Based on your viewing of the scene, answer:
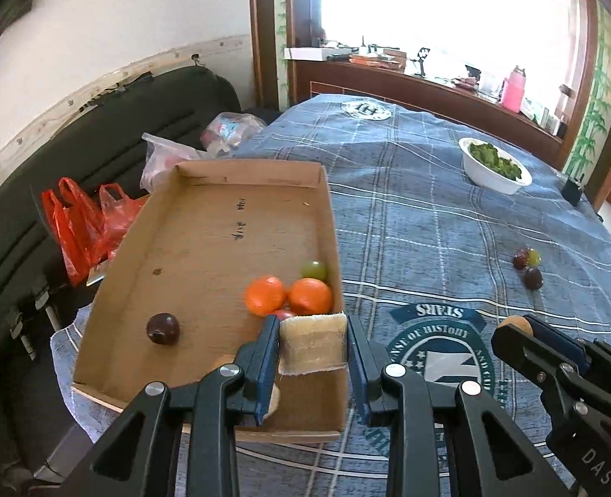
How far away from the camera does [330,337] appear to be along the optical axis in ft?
0.33

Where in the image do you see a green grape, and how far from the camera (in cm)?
[314,270], 22.4 cm

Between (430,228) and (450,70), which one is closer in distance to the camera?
(430,228)

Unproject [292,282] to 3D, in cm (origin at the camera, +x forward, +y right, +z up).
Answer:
(23.1, -1.2, -3.1)

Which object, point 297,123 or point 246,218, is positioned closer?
point 246,218

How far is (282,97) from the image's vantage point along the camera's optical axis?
1299 millimetres

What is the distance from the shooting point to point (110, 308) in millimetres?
176

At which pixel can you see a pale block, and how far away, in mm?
[313,340], 100 mm

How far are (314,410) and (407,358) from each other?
0.09 metres

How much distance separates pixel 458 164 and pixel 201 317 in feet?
1.53

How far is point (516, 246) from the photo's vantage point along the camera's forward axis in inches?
10.41

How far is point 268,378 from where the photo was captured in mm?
81

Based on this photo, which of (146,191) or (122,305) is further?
(146,191)

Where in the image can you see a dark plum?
(163,328)

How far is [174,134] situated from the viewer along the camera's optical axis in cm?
90.4

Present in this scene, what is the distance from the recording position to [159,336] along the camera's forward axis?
0.17m

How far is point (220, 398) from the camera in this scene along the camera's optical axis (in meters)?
0.06

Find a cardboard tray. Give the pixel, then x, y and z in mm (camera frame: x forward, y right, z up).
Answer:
(216, 232), at (267, -97, 17)

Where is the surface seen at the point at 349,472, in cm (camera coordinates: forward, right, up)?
(12.4, 2.9, -15.3)

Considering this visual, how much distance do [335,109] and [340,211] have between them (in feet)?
1.20

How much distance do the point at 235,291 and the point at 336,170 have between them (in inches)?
9.07
